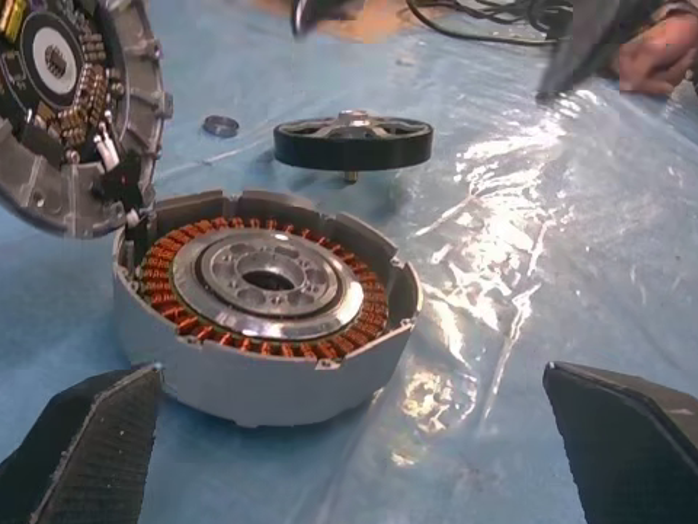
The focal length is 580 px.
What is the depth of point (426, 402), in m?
0.195
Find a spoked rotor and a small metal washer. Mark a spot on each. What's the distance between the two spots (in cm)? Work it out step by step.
Spoked rotor: at (352, 141), depth ≈ 27.3 cm
Small metal washer: at (220, 127), depth ≈ 33.0 cm
Offset across the image ≈ 7.7 cm
Depth offset = 33.0 - 27.3 = 5.7 cm
Total distance = √(offset across the image² + depth offset²) = √(7.7² + 5.7²) = 9.6 cm
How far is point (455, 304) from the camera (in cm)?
24.3
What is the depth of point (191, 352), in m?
0.143
